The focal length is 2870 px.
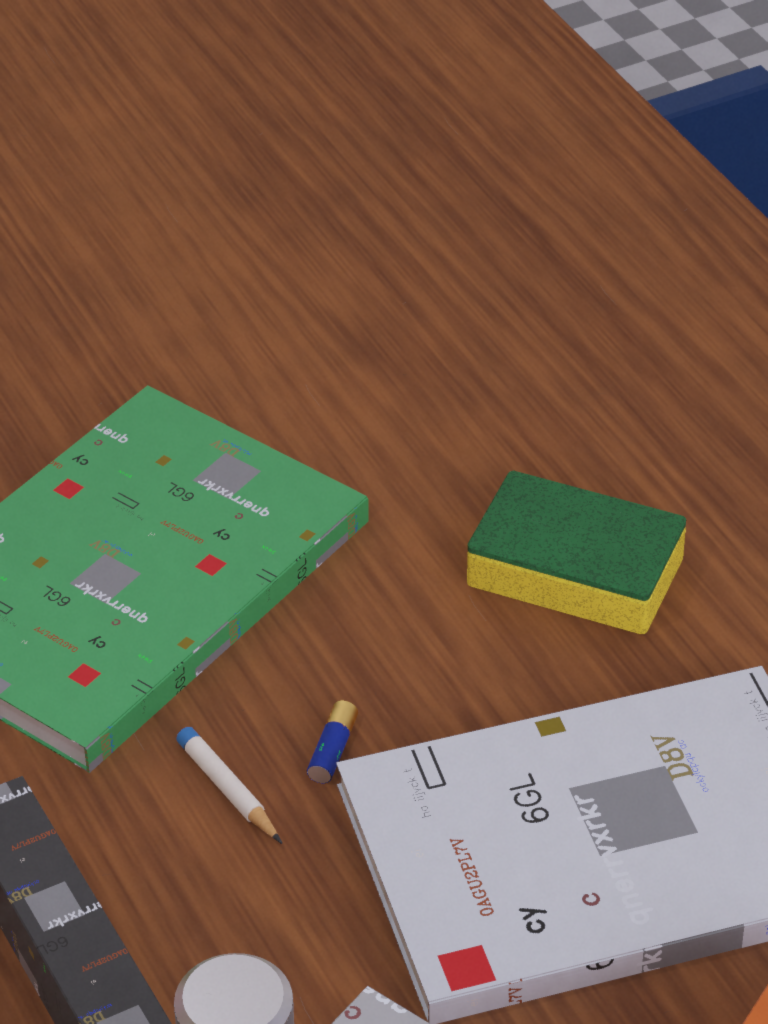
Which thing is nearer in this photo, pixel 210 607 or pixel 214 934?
pixel 214 934

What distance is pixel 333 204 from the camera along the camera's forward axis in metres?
1.93

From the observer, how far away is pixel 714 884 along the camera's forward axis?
57.91 inches

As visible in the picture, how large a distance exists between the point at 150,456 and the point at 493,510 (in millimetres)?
213

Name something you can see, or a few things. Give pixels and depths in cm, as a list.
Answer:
- battery (332, 742): 155.2 cm
- book (148, 567): 164.5 cm

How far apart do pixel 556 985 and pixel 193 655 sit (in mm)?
294

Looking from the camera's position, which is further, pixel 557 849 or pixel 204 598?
pixel 204 598

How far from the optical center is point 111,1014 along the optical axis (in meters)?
1.38

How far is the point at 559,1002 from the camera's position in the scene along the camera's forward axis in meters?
1.44

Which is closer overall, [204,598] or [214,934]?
[214,934]

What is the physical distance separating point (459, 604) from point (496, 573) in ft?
0.09

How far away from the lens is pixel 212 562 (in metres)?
1.65

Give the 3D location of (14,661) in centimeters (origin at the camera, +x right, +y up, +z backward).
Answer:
(-20.5, -8.3, -159.1)

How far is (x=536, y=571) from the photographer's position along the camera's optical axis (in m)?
1.63

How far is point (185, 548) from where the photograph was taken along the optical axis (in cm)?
165.7

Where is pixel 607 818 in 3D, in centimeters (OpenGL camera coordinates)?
(11.7, -16.1, -150.4)

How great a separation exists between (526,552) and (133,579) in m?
0.23

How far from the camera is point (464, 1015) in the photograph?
4.701ft
